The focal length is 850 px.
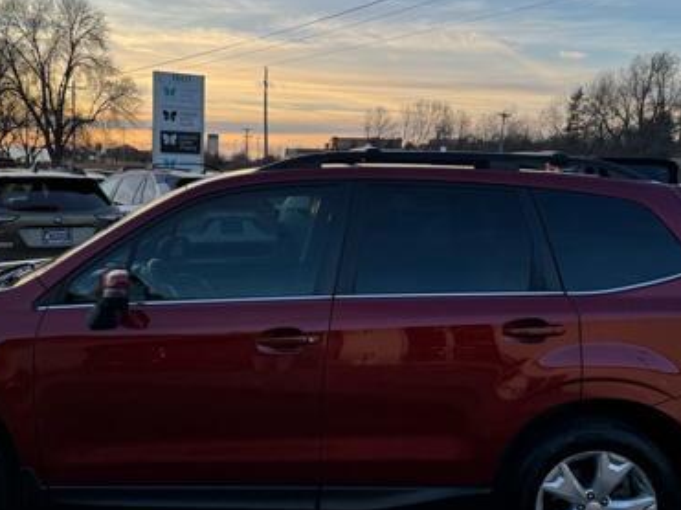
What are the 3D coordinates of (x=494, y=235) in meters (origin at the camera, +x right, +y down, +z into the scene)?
(0.67, -0.09, 3.76)

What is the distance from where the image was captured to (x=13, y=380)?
344 cm

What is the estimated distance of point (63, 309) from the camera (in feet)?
11.5

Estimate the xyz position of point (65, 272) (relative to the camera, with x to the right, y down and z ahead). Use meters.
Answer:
(-1.17, 0.08, 3.55)

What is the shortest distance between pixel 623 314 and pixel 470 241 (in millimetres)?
688

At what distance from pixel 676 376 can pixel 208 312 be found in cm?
196

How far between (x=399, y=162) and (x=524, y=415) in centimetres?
131

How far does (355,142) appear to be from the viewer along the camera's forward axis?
13.1m

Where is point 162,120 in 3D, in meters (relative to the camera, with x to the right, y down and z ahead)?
(-5.98, -4.53, 28.03)

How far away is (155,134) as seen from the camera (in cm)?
2802

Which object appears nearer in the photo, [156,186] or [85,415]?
[85,415]

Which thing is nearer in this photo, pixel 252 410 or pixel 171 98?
pixel 252 410

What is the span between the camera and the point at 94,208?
9.53 m

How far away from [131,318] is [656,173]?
6.86 metres

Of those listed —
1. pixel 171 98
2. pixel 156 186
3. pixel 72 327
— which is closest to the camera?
pixel 72 327

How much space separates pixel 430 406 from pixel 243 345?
813 millimetres

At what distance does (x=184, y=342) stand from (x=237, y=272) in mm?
394

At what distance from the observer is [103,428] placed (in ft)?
11.5

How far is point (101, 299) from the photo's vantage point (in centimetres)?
336

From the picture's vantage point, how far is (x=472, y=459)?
11.9 ft

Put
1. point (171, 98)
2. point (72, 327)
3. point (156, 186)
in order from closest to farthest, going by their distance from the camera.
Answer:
point (72, 327) < point (156, 186) < point (171, 98)

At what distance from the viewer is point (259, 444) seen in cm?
356
